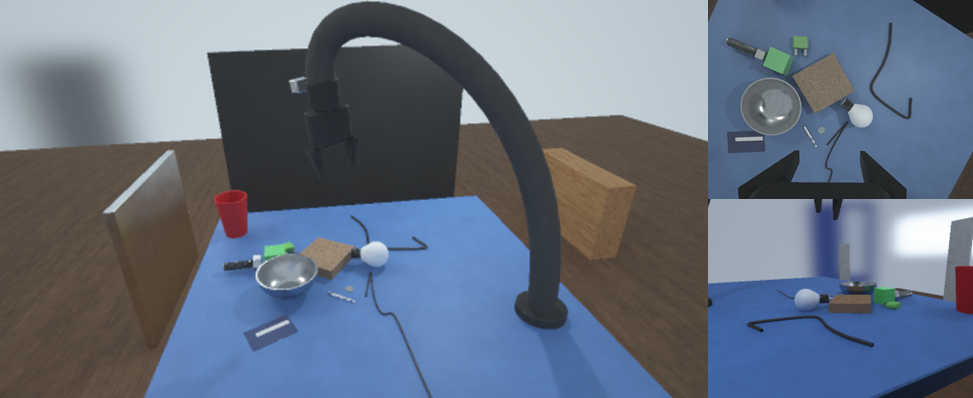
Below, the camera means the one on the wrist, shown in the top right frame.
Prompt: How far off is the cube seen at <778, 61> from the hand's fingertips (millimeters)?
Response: 253 millimeters

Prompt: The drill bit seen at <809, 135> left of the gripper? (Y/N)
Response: Y

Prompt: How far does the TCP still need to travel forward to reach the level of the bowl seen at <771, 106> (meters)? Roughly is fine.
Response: 0.22 meters

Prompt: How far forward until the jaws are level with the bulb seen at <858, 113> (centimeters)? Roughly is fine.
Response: 20 centimeters

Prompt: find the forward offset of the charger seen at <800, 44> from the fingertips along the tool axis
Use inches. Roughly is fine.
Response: 9 inches

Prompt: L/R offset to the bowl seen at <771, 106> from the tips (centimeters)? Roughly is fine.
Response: 16 centimeters to the left

